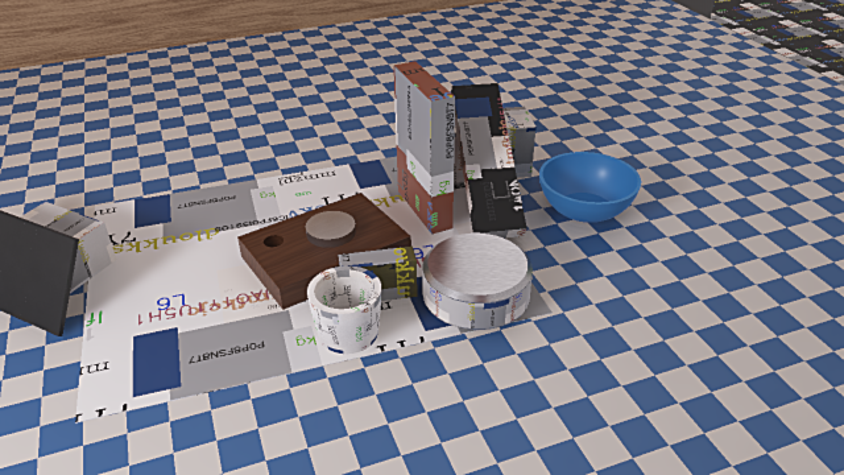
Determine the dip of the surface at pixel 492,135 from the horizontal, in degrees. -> 29 deg
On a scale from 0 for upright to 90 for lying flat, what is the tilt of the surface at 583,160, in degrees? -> 17 deg
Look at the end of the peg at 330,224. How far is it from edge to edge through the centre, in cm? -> 4.2 cm
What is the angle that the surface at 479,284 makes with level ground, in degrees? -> 0 deg
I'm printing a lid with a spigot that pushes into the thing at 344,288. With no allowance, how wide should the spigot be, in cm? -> 4.4 cm
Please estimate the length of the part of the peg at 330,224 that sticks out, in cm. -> 0.9 cm
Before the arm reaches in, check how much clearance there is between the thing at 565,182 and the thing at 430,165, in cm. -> 8.3 cm
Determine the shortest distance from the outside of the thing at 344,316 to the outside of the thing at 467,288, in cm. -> 3.8 cm
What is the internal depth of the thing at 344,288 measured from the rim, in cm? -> 3.8 cm
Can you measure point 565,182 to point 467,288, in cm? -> 21.2 cm
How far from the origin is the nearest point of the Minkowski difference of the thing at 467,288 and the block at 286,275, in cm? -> 3.2 cm
